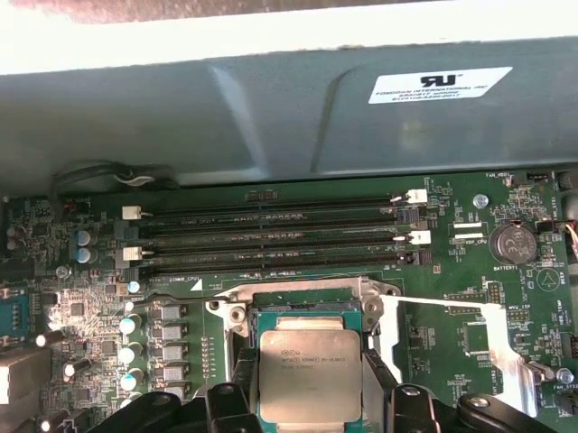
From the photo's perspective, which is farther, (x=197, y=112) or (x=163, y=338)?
(x=163, y=338)

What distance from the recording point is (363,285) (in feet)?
0.61

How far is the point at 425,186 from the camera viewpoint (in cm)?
19.3

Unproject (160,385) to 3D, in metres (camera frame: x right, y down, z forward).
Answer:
(-0.068, 0.086, 0.185)

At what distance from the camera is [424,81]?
8.3 centimetres

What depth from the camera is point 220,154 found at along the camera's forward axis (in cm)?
15.2

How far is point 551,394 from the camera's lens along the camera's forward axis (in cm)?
18.5

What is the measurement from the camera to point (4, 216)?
0.631ft

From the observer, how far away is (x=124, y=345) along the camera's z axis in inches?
7.41

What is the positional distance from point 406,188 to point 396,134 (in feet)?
0.23

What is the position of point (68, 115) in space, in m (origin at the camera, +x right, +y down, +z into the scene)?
(-0.064, -0.031, 0.102)

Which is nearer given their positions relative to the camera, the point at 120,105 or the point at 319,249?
the point at 120,105

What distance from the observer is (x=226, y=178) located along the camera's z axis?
19.3 cm

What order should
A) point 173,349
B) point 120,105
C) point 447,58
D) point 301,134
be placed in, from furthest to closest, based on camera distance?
point 173,349
point 301,134
point 120,105
point 447,58

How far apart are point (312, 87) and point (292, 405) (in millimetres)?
124

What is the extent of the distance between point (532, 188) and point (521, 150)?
0.04m

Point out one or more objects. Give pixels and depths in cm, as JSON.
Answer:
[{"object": "cpu", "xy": [309, 373], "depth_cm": 14.7}, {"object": "coin battery", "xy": [519, 242], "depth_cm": 18.4}, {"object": "case wall", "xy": [289, 108], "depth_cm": 9.6}]

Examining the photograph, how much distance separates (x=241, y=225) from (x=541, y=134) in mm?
139
